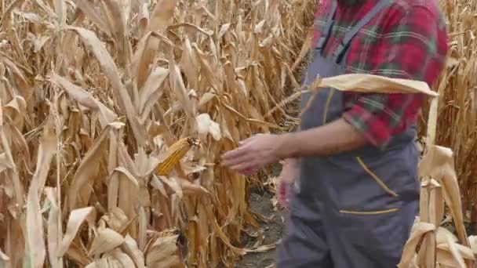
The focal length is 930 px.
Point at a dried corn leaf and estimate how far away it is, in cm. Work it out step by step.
Position in the image: (375, 85)
Opposite edges: (317, 81), (436, 94)
Apparent span = √((436 − 317)² + (94 − 81)²) = 120 px
Physical span ≈ 29.3 cm
Depth = focal length × physical span / apparent span = 930 × 29.3 / 120 = 227.1 cm
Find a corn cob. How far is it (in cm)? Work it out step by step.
Position in the image: (175, 155)
Opposite edges: (157, 174), (191, 138)
Apparent span = √((191 − 157)² + (174 − 138)²) = 50 px
Physical span ≈ 14.7 cm
Depth = focal length × physical span / apparent span = 930 × 14.7 / 50 = 273.4 cm
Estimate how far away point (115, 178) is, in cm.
255.9
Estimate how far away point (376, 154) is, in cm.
270.8
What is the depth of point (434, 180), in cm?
215.5
